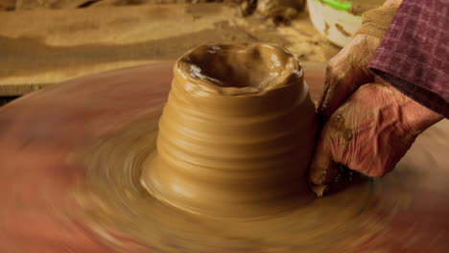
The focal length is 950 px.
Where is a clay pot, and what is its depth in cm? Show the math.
Pixel: (234, 132)
Edges: (200, 213), (272, 46)
Size in the image = √((272 − 200)² + (213 − 46)²) = 182 px
Actual size ≈ 20.6 cm
Depth = focal length × actual size / size in the image = 950 × 20.6 / 182 = 107.5 cm
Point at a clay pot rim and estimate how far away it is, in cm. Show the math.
Pixel: (218, 90)
Edges: (174, 72), (302, 70)
Size in the image = √((302 − 174)² + (72 − 70)²) = 128 px
Actual size ≈ 14.6 cm
Depth = focal length × actual size / size in the image = 950 × 14.6 / 128 = 108.4 cm
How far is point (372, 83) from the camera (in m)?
1.100
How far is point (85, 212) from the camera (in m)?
1.070
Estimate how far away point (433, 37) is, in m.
0.993
